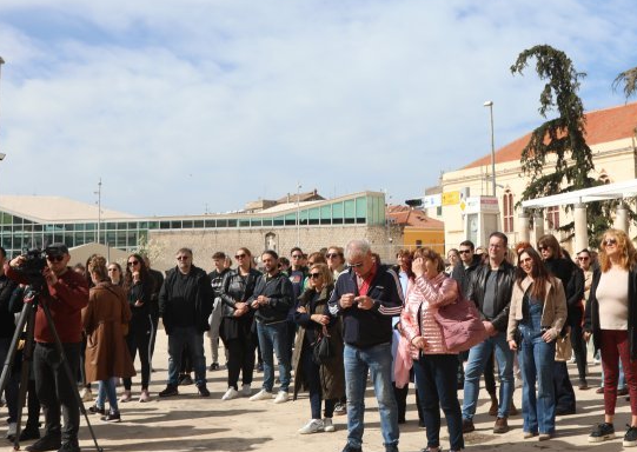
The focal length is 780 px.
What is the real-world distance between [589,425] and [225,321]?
4.97m

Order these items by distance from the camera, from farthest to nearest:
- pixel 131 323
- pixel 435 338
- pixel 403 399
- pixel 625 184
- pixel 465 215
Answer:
1. pixel 465 215
2. pixel 625 184
3. pixel 131 323
4. pixel 403 399
5. pixel 435 338

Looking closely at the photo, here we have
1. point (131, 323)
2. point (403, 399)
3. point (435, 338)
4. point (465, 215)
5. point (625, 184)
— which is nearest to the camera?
point (435, 338)

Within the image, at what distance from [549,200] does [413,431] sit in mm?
15734

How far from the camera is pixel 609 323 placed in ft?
22.0

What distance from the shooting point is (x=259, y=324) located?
385 inches

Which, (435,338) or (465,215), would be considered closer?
(435,338)

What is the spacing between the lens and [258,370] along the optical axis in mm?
14456

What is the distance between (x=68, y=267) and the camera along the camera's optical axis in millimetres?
7433

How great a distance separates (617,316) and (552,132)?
60.1ft

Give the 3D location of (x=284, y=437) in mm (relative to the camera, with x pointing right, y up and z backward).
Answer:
(-331, -2070, -7637)

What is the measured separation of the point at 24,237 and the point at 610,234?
8131 centimetres

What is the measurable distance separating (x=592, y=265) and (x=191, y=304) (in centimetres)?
538

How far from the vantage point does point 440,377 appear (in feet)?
20.4

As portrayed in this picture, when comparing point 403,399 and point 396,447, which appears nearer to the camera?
point 396,447

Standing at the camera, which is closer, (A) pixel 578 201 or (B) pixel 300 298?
(B) pixel 300 298

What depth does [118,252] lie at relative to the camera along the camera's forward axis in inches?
1846

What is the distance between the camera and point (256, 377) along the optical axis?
13435 mm

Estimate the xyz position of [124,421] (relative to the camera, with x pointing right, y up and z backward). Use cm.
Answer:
(-219, -221, -893)

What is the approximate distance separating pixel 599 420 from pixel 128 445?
4727mm

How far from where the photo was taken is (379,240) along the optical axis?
79196 mm

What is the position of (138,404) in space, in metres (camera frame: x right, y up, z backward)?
(-2.31, -2.30, -10.18)

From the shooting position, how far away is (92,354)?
29.0 ft
